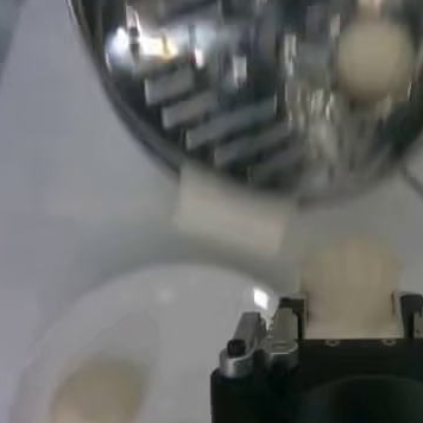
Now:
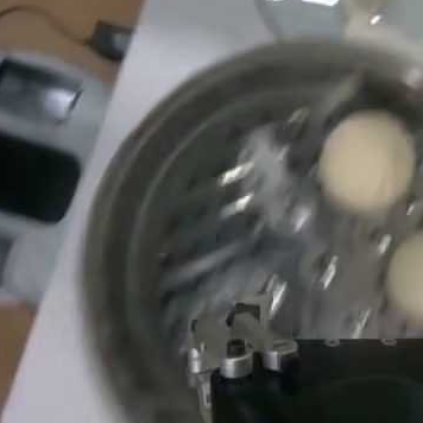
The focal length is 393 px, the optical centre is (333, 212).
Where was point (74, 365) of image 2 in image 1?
[25, 193]
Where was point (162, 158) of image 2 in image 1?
out of view
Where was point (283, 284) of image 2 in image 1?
[245, 61]
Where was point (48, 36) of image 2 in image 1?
out of view
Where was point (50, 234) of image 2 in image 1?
out of view
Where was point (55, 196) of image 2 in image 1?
out of view
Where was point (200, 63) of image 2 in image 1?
out of view
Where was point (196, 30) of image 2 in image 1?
out of view
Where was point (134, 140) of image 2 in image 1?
out of view
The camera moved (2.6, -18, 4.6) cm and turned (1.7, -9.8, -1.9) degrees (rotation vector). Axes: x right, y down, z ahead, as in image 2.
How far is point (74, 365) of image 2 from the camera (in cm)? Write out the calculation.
Same point in image 1: (25, 193)
Lens distortion: small
With the camera's turn undone = (25, 193) rotated by (-1.7, 9.8, 1.9) degrees = (122, 198)
Shift in y = 198 - 365 = -167 px
Pixels from centre = 198 - 212 = -14 px
Depth = (focal length * move down - pixels from centre * move ahead) / shift = (393 * (-18) - (-14) * 4.6) / (-167) = (-7074 - (-64.4)) / (-167) = -7009.6 / (-167) = 42.0 cm
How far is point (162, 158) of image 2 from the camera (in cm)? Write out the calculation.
Same point in image 1: out of view, so can't triangulate
Depth ≈ 29.3 cm
